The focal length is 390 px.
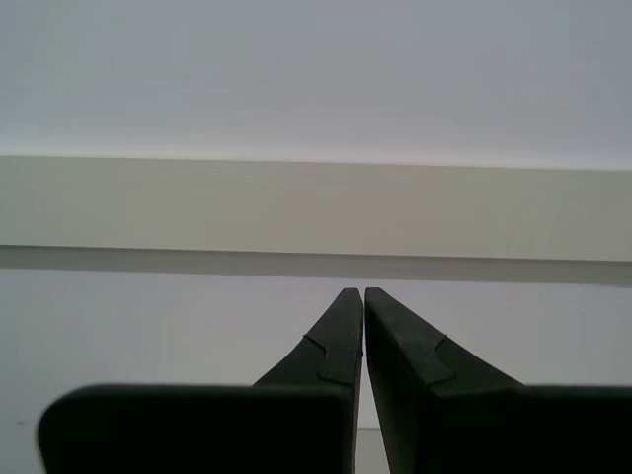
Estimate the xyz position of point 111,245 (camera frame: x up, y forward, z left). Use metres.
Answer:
(-0.003, 0.488, 0.268)

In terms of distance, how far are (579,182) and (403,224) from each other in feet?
0.72

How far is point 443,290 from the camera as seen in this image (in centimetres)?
55.2

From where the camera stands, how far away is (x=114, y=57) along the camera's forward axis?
0.45 meters

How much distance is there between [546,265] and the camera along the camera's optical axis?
551 mm

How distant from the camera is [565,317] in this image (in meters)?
0.57

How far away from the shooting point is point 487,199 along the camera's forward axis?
1.573ft

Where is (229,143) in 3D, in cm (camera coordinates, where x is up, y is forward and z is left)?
(12.1, 47.7, 11.6)

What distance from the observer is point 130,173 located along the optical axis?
0.46 m

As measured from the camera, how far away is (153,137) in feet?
1.55

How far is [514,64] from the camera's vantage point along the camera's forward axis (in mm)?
457

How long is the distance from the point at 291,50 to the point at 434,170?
0.22 m

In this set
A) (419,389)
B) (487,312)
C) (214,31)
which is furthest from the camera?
(487,312)

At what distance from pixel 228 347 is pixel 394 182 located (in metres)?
0.33

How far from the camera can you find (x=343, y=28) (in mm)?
443

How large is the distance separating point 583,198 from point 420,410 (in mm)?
529

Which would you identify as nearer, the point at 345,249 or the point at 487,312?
the point at 345,249

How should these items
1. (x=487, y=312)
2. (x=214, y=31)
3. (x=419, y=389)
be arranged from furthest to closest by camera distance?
(x=487, y=312)
(x=214, y=31)
(x=419, y=389)

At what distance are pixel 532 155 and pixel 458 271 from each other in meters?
0.18

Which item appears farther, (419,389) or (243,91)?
(243,91)

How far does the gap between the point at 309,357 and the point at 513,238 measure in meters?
0.50

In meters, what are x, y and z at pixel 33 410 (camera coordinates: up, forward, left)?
(-0.243, 0.562, 0.422)

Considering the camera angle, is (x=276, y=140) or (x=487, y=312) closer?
(x=276, y=140)
